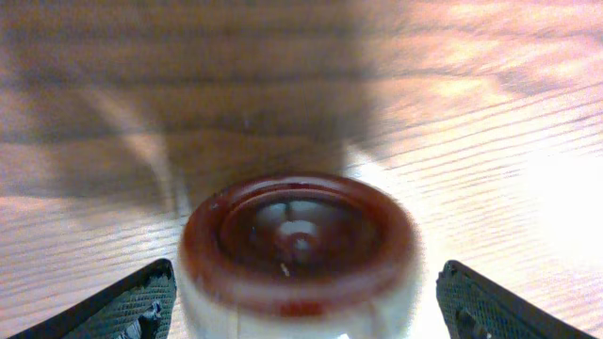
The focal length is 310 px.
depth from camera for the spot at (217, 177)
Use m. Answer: 0.111 metres
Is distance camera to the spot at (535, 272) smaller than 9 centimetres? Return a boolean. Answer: false
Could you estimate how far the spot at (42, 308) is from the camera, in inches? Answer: 4.5 inches
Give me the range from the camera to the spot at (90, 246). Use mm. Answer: 109 millimetres
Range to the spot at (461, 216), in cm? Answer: 14.6 centimetres
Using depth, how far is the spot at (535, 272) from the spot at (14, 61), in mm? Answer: 253 millimetres
